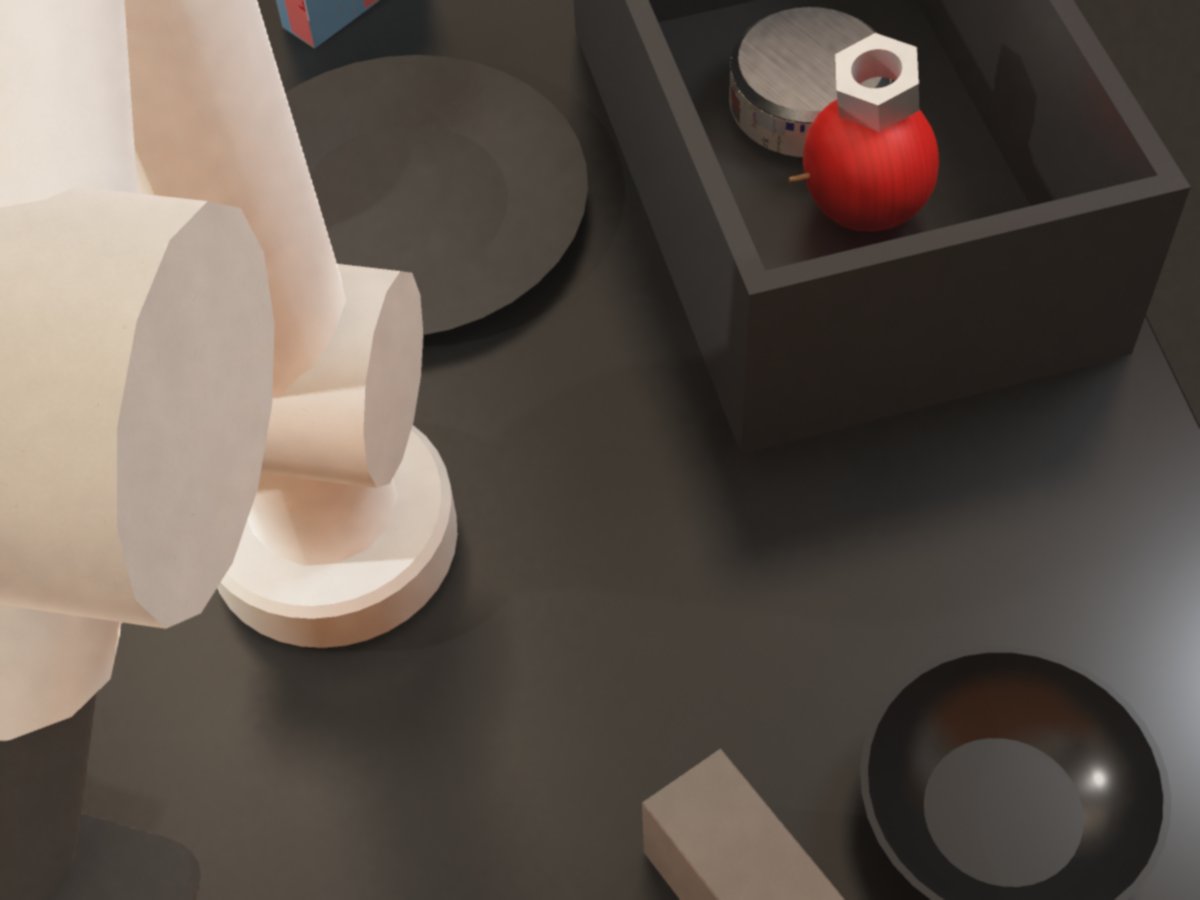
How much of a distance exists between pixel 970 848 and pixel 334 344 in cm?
32.8

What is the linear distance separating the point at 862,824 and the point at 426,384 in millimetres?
301

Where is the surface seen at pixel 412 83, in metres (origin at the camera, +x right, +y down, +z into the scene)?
(-0.102, -0.200, 0.975)

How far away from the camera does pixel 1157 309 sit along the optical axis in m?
1.717

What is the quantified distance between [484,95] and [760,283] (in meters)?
0.281

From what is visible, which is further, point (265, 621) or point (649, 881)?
point (265, 621)

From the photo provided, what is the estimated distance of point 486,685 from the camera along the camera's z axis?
2.570 feet

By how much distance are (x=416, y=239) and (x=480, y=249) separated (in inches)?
1.35

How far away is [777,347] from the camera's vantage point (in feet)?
2.569

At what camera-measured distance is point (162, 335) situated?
1.102 feet

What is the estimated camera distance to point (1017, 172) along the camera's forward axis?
3.042 feet

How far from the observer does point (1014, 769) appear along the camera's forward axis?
748 mm

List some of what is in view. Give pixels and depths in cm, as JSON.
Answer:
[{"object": "plate", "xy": [442, 178], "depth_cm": 94.5}]

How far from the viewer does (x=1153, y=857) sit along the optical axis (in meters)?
0.695

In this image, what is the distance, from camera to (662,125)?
0.836 meters

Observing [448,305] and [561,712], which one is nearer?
[561,712]

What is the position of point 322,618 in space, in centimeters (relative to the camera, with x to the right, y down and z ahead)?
(-12.0, 7.3, 77.0)

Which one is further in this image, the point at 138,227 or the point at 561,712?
the point at 561,712
